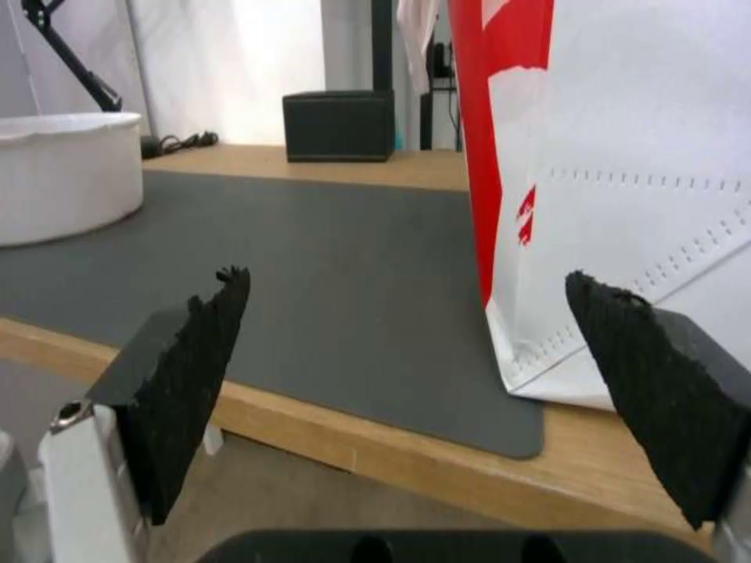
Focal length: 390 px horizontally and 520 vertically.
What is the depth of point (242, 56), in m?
0.92
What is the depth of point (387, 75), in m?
0.95
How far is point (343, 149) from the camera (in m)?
0.75
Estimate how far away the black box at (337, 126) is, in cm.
75.5
